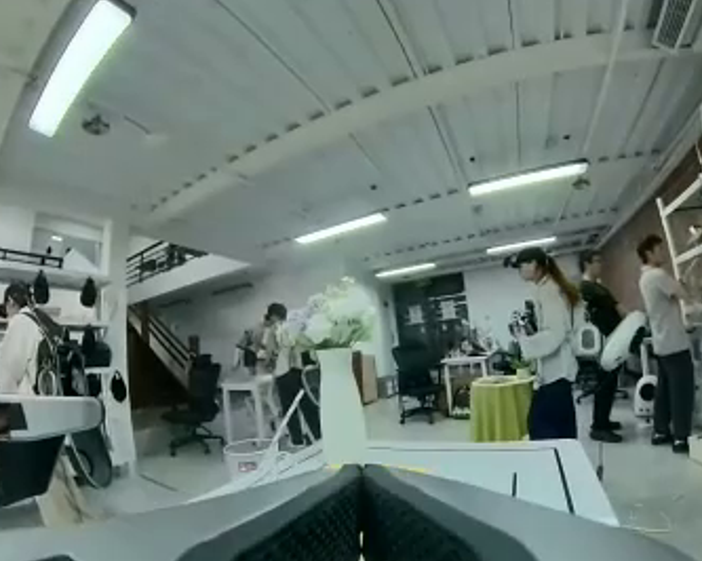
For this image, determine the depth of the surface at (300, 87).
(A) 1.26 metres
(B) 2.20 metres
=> B
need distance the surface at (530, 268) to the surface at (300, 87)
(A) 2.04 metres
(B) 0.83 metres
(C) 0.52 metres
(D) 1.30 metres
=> A
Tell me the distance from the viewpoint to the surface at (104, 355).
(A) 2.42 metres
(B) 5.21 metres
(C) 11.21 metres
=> A
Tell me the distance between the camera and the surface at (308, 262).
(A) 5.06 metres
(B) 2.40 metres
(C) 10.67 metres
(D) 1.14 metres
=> A
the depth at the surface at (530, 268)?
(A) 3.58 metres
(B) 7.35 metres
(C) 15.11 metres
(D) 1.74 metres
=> D
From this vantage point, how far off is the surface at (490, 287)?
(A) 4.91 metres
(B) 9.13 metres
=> A
